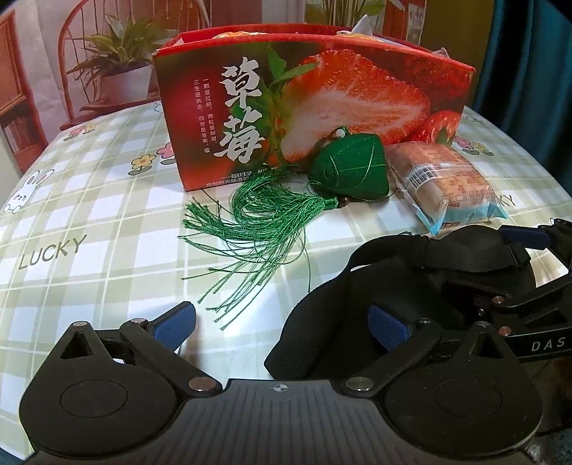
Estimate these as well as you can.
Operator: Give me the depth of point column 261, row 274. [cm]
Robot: 17 cm
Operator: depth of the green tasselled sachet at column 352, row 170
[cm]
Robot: 19 cm
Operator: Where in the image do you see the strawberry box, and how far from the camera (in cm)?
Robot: column 315, row 97, 19 cm
